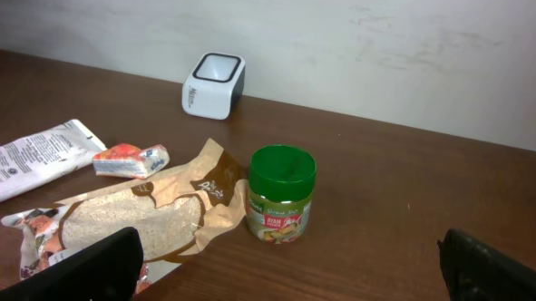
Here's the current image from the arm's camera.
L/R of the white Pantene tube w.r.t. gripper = left
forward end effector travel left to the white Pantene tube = 23.5 cm
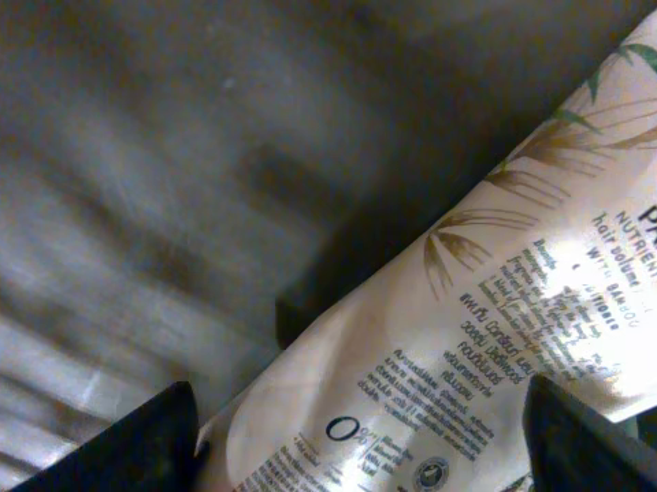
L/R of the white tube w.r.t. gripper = right
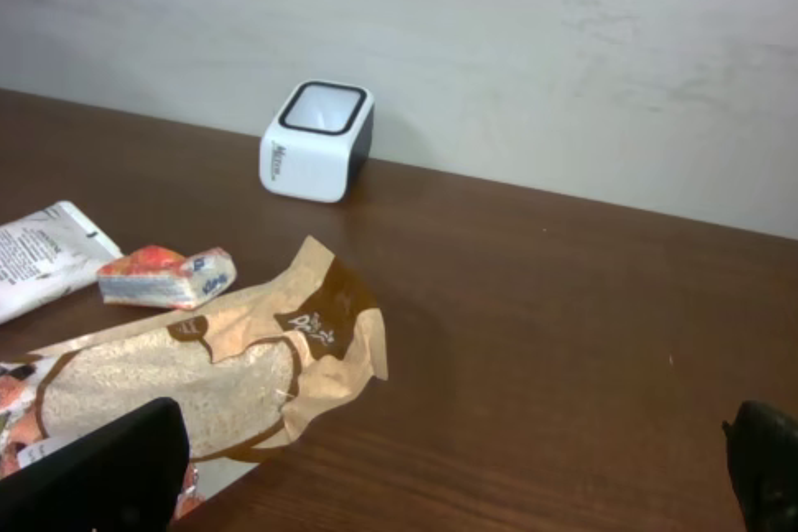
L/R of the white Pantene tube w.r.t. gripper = left
